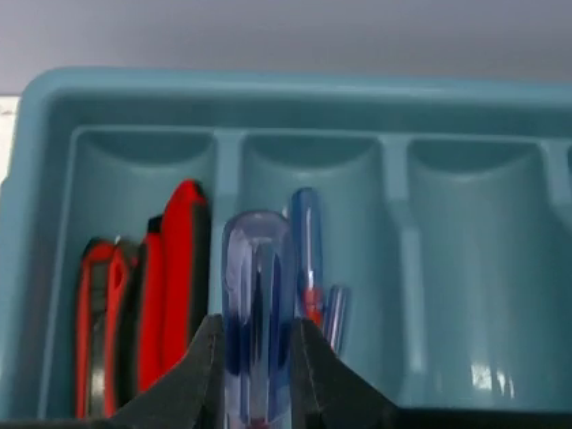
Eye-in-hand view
the spot at (x=399, y=394) camera range (cm):
32.7
sensor-to-teal tray seen at (x=40, y=121) distance (cm):
34.2
dist the spot at (x=57, y=61) to the blue-handled screwdriver seen at (x=258, y=326) (cm):
34.7
true distance the teal tray seen at (x=40, y=121) to the spot at (x=136, y=27) (cm):
9.2
